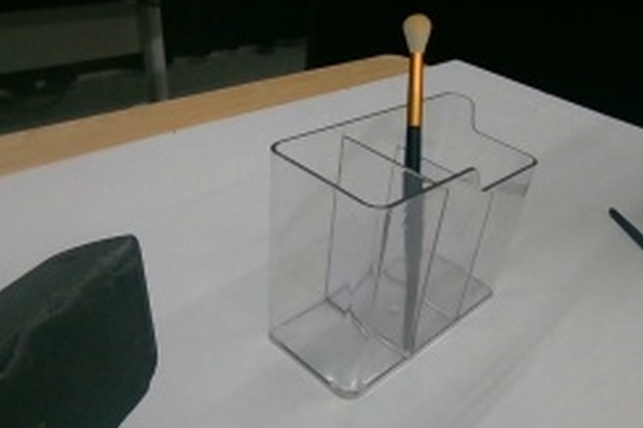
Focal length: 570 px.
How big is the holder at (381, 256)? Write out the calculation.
Actual span ≈ 12.4 cm
Edge pixels: (402, 108), (402, 361)
Span in pixels = 361 - 108 = 253 px
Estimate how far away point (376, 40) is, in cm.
138.7
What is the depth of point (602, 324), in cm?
33.2
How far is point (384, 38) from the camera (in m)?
1.36
